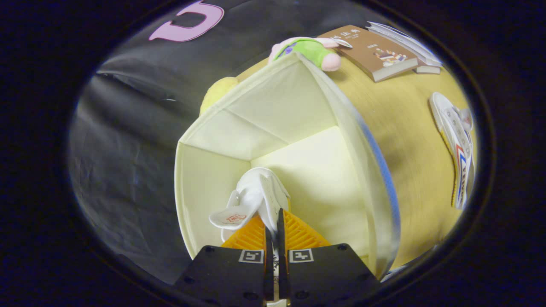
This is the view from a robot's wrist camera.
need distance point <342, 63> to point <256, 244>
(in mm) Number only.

417

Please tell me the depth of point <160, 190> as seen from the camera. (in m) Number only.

0.500

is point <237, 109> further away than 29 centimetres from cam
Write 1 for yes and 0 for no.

0

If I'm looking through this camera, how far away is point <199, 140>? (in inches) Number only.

6.9

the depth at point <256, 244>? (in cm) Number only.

7.9

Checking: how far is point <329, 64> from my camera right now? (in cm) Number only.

17.5

